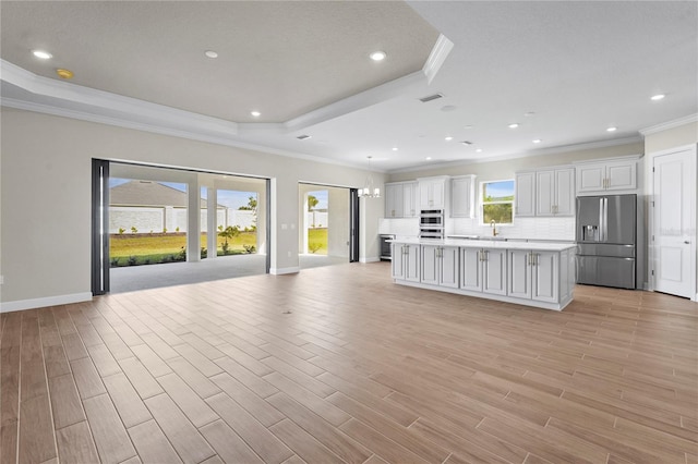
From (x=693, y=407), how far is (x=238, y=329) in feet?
12.5

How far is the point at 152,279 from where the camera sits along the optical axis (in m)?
6.93

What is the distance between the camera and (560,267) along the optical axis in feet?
14.4

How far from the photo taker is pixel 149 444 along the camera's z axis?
1.73 m

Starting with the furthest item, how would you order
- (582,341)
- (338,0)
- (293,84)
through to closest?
(293,84), (582,341), (338,0)

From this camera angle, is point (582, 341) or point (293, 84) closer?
point (582, 341)

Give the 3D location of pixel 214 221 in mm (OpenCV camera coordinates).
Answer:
(-4690, -361, 11156)

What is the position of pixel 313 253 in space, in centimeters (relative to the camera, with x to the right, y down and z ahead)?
(-142, 85, 1286)

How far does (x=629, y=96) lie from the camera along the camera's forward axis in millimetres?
4207

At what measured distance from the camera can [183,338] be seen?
334cm

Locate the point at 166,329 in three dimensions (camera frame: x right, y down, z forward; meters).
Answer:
(-2.06, 1.10, 3.62)

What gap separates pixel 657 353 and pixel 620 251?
370 cm

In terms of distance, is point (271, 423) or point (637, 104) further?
point (637, 104)

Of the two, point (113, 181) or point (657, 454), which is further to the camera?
point (113, 181)

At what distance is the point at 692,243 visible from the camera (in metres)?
4.97

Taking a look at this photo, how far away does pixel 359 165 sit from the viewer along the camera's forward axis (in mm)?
9336

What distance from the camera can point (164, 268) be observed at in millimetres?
8789

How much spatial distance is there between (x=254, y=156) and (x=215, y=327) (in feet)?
14.5

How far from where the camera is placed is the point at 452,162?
29.1ft

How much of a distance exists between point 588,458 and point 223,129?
6368 millimetres

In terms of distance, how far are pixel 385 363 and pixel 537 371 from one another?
1.22m

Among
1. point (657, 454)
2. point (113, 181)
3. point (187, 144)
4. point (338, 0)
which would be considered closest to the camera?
point (657, 454)

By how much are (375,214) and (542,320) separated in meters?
6.58
